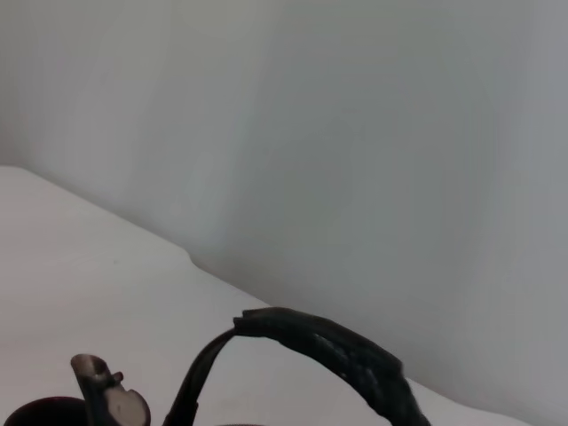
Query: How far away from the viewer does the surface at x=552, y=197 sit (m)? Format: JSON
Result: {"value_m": 0.419}
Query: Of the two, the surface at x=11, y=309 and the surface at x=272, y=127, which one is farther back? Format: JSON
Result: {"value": "surface at x=272, y=127"}
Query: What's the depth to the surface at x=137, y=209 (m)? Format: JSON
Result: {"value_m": 0.742}
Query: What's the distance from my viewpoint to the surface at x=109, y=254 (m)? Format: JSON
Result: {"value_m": 0.612}
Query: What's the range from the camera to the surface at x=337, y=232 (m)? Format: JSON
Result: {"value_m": 0.543}
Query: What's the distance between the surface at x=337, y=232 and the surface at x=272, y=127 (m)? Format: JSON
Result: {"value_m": 0.138}
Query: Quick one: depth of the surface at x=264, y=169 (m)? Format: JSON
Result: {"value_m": 0.596}
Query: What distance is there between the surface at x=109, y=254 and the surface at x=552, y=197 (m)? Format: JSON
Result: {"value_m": 0.454}
